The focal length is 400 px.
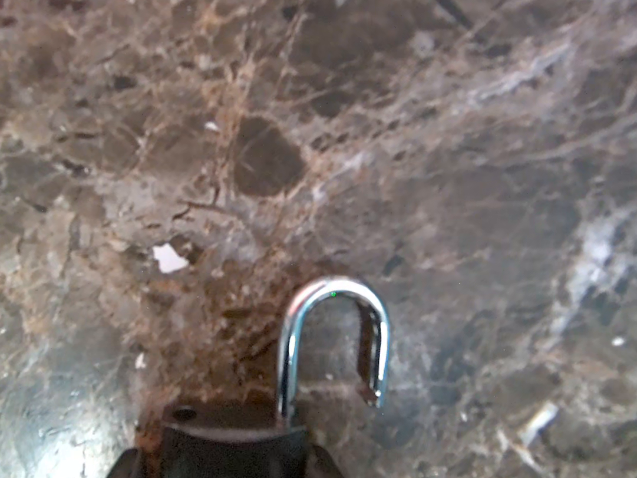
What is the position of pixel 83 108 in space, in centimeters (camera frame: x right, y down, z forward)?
(-5.1, -2.7, 7.7)

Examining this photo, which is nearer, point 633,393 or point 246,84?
point 246,84

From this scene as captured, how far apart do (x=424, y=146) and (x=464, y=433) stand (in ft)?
0.213

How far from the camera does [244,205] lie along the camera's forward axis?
0.088 meters

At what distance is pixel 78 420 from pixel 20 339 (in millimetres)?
23

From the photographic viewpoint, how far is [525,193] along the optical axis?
10.4 cm

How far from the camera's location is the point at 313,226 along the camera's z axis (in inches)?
3.65

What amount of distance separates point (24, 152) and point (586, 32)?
0.125m

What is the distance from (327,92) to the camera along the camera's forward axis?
0.090 metres

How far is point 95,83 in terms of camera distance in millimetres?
78

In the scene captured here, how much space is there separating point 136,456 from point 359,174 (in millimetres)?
75

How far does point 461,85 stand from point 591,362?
0.069 metres

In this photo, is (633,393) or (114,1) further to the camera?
(633,393)

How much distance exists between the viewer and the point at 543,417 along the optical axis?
112 millimetres

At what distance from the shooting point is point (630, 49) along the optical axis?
0.347 feet

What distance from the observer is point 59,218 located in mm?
78

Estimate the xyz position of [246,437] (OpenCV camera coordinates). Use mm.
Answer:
(-15, 39, 81)

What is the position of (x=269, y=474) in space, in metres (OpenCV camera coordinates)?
(-0.011, 0.046, 0.082)

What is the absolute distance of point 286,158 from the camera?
0.089m

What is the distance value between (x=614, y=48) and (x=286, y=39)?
0.234 ft

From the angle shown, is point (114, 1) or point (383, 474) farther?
point (383, 474)
